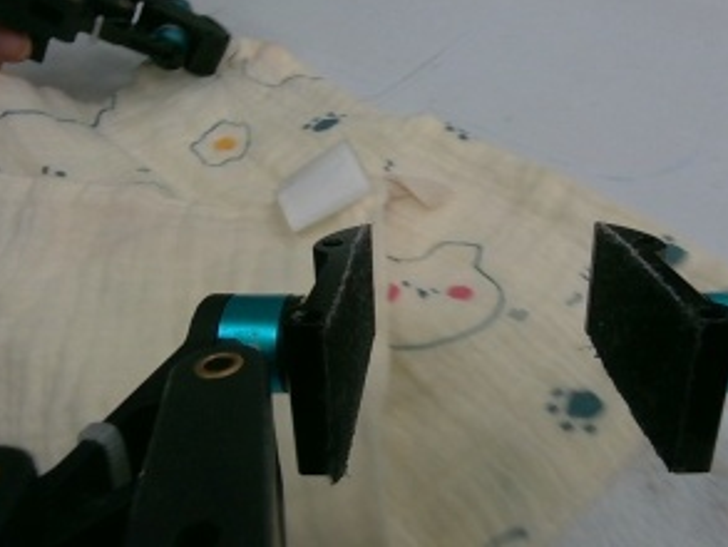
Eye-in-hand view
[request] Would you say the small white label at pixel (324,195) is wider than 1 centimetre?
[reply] yes
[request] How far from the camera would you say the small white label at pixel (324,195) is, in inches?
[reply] 7.7 inches
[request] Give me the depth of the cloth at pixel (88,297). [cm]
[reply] 17.6 centimetres
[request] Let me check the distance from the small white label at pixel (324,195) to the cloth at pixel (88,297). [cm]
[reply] 8.4 centimetres
